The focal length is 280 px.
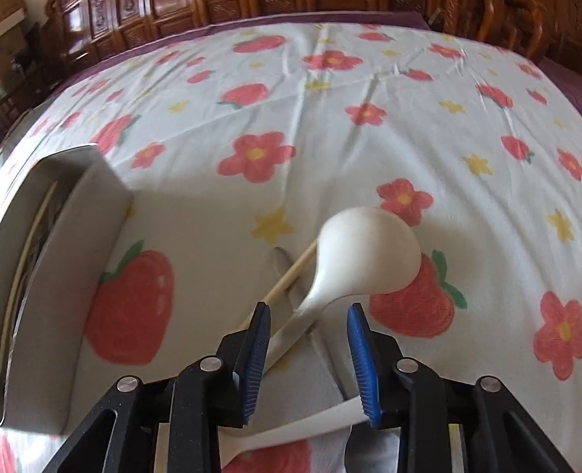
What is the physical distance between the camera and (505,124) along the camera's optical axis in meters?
0.200

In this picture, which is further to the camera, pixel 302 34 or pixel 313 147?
pixel 302 34

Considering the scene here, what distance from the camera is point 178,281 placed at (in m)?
0.155

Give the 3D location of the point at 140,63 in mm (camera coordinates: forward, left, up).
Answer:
(409, 295, 331)

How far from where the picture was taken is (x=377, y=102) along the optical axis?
22.4 cm

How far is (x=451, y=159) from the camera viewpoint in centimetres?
17.9

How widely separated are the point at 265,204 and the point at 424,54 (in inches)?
12.40

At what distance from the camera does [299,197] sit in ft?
0.578

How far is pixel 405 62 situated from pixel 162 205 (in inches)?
12.12

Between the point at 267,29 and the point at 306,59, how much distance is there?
0.602ft

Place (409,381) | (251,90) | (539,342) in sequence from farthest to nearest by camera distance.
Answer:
(251,90)
(539,342)
(409,381)

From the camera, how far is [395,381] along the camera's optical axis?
7.0 cm

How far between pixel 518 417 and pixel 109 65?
1.454m

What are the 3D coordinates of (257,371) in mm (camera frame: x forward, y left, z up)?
(87, 12, -45)

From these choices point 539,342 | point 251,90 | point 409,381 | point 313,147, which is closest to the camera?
point 409,381

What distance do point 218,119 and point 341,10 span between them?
933mm

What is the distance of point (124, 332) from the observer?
0.465ft

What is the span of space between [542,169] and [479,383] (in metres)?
0.219

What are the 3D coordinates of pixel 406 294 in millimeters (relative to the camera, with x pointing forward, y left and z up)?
(134, -59, -30)

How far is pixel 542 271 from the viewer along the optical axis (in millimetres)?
124

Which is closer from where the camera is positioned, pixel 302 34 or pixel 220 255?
pixel 220 255

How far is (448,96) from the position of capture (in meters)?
0.226
